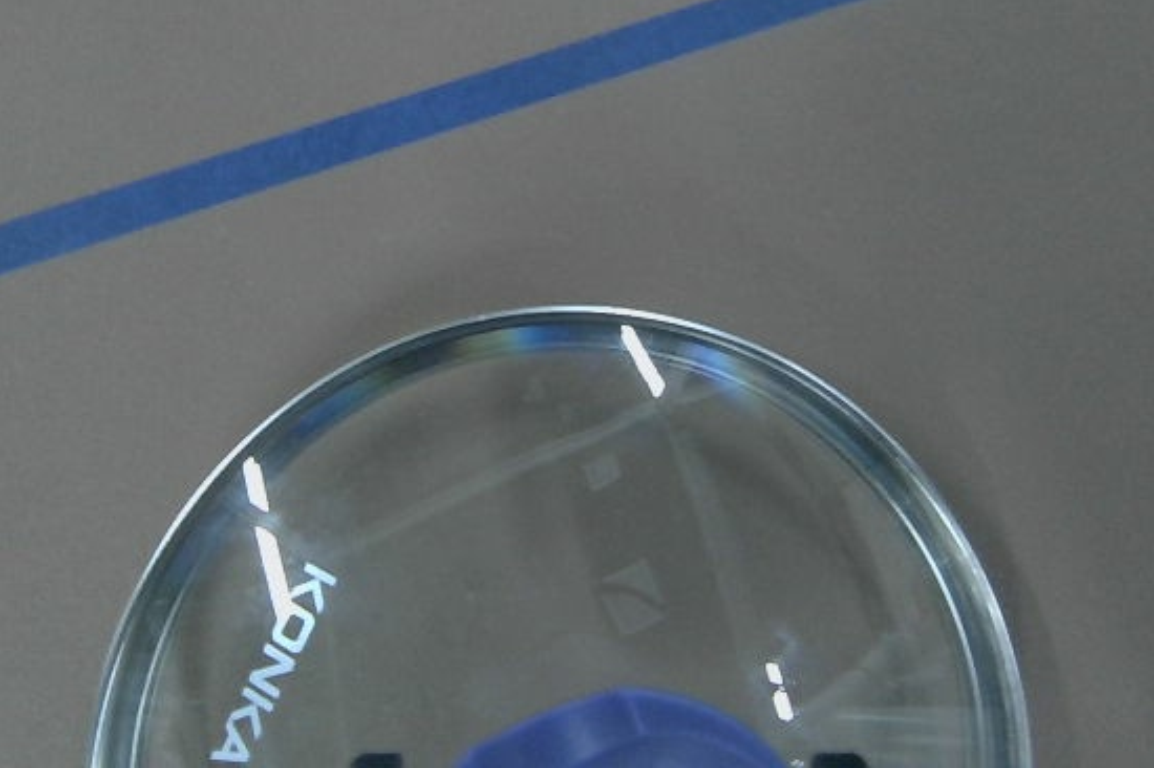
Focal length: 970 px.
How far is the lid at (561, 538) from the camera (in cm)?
19.5
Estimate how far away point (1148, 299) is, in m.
0.213
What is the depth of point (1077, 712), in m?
0.205
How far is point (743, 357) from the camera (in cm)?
20.1
